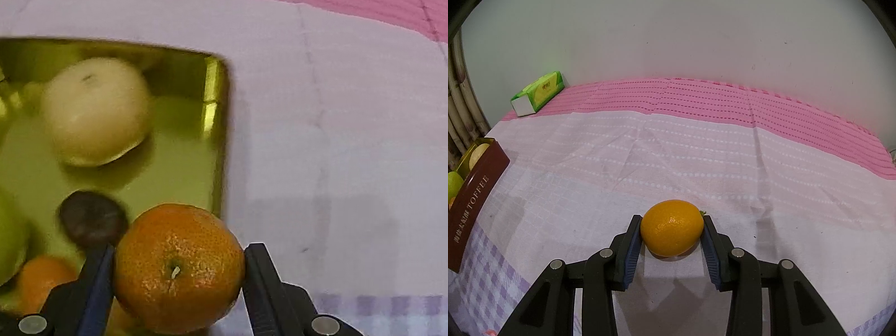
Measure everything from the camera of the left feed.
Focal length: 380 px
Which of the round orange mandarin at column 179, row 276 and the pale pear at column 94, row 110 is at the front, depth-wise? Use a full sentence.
Depth-wise, of the round orange mandarin at column 179, row 276 and the pale pear at column 94, row 110, the nearer is the round orange mandarin.

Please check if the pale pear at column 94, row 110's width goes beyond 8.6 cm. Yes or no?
No

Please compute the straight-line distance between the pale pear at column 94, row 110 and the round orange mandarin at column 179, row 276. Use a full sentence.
Taking depth into account, the pale pear at column 94, row 110 and the round orange mandarin at column 179, row 276 are 124 mm apart.

